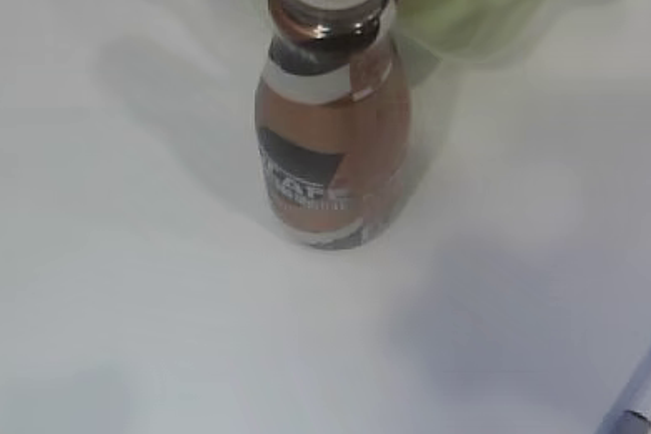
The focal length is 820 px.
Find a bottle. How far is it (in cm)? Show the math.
Location: (333, 95)
Opposite edges: (257, 89), (408, 89)
Apparent span = 408 - 257 = 151 px
Physical span ~ 5.1 cm
Depth = focal length * physical span / apparent span = 820 * 5.1 / 151 = 27.7 cm
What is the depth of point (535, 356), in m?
0.34
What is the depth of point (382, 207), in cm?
32.9
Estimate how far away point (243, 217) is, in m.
0.36
